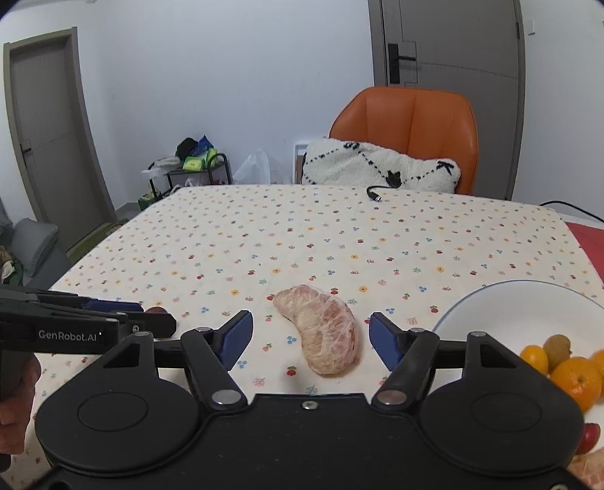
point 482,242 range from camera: 29 centimetres
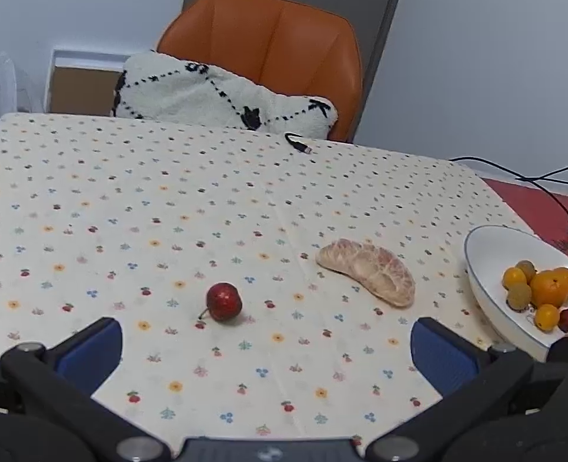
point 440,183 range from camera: 61 centimetres
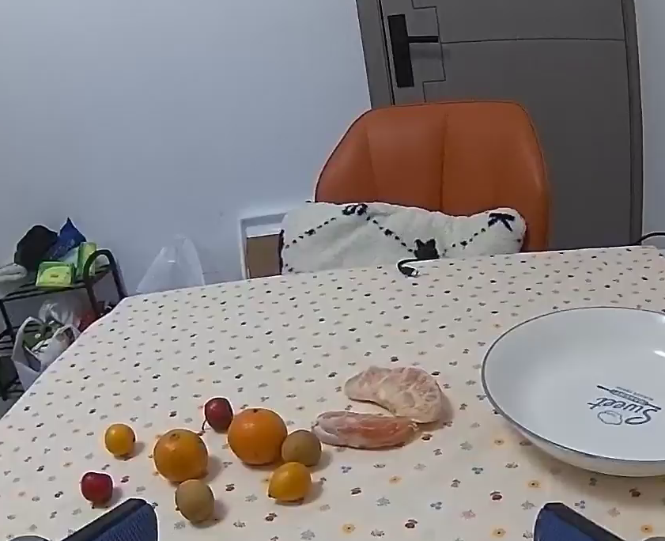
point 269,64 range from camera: 186 centimetres
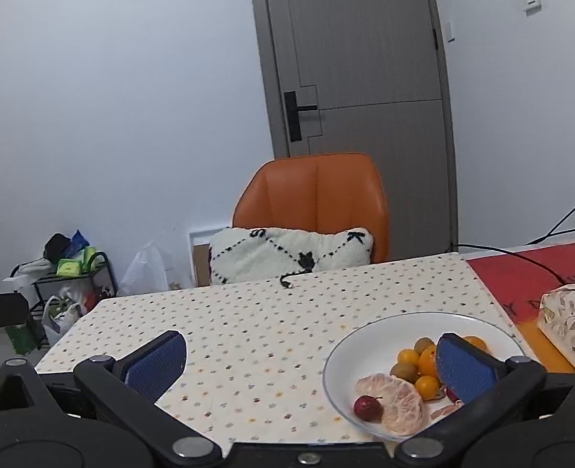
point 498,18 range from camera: 109 centimetres
